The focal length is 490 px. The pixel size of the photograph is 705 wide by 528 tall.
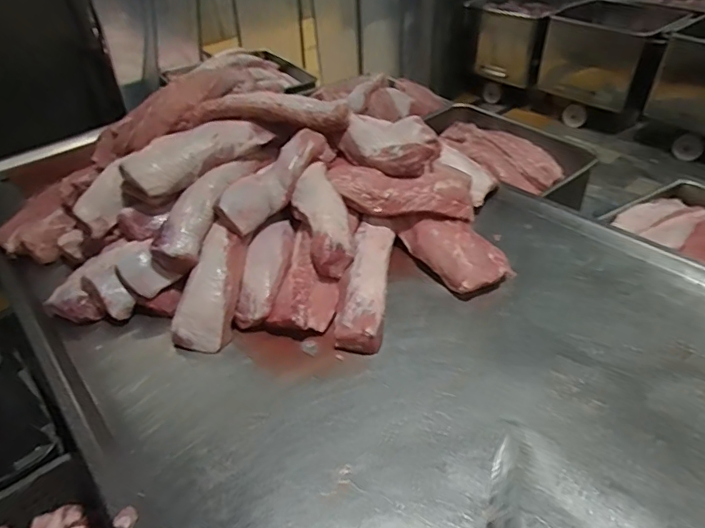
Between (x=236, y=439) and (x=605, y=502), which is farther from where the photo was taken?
(x=236, y=439)

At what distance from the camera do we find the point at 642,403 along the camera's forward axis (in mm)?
807

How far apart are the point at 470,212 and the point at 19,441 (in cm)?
98.7

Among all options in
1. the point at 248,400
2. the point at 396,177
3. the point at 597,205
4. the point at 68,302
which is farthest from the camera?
the point at 597,205

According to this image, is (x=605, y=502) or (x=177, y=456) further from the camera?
(x=177, y=456)

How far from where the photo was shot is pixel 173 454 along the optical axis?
0.764 meters

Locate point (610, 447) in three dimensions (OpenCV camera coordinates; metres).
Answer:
(0.395, 0.280, 0.748)

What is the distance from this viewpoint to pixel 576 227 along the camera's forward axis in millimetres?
1167

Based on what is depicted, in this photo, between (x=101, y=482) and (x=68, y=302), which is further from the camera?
(x=68, y=302)

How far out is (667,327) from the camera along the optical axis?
92.5 centimetres

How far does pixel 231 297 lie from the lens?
0.957 metres

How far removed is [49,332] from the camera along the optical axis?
99.0 cm

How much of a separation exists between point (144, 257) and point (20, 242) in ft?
1.249

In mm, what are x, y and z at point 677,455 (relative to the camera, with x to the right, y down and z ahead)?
(487, 287, 733)

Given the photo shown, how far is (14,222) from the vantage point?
119.8cm

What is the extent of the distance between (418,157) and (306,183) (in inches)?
10.71

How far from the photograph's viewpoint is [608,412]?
0.798 meters

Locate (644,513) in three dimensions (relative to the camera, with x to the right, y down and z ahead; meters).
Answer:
(0.400, 0.342, 0.669)

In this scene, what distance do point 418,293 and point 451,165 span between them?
0.392 meters

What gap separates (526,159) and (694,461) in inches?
44.61

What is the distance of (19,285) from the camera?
3.923 feet

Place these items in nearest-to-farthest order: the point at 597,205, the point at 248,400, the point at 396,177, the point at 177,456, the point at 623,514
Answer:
the point at 623,514
the point at 177,456
the point at 248,400
the point at 396,177
the point at 597,205

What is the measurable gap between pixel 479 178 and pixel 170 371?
0.862 meters
